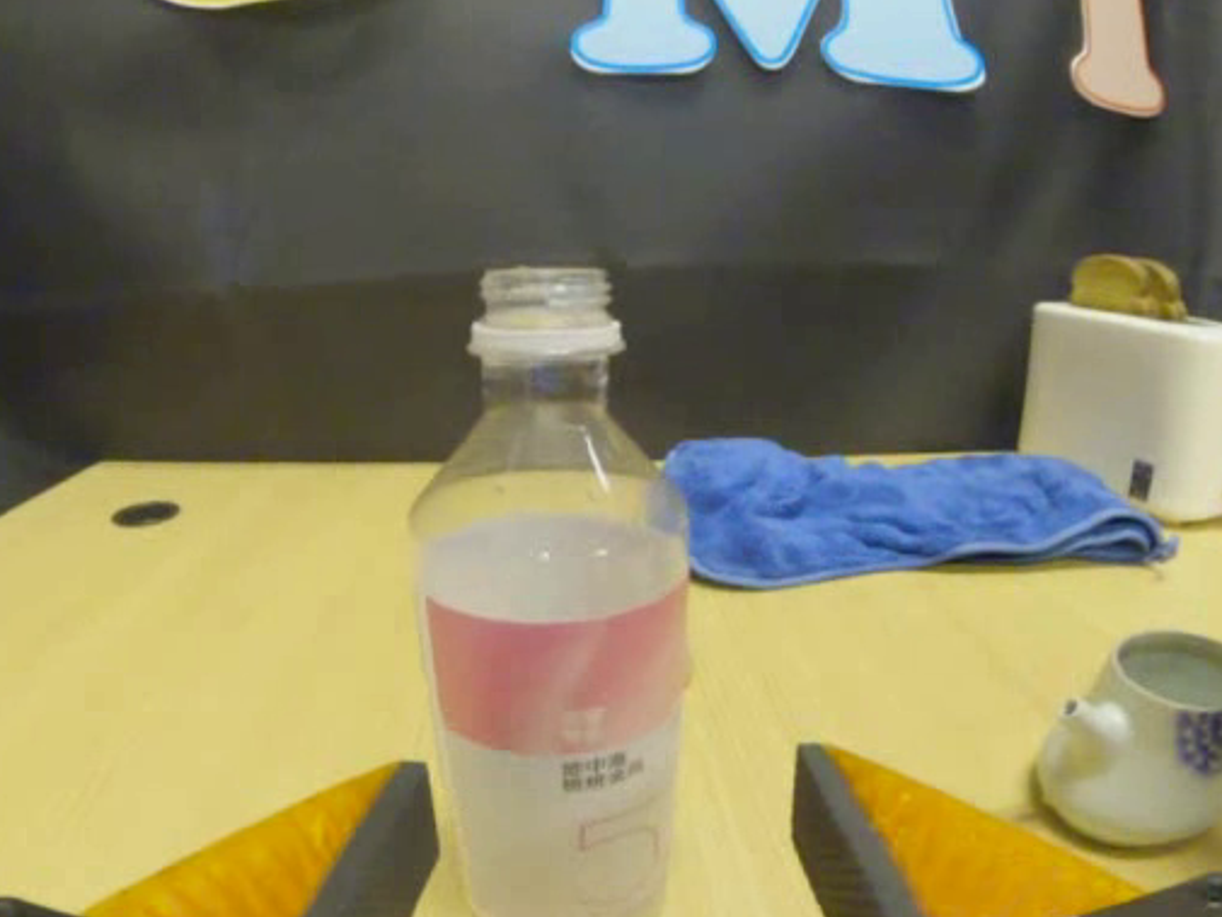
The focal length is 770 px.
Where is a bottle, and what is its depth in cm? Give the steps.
Pixel: (550, 514)
Edges: (419, 618), (683, 603)
Size in pixels = sqrt((683 - 419)**2 + (618 - 603)**2) = 264 px
Actual size ~ 5.5 cm
Distance = focal length * actual size / size in pixels = 770 * 5.5 / 264 = 16.0 cm
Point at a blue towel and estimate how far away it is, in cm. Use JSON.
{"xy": [797, 521], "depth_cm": 48.7}
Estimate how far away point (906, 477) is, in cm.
51.2
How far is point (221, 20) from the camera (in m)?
0.537
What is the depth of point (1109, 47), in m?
0.564
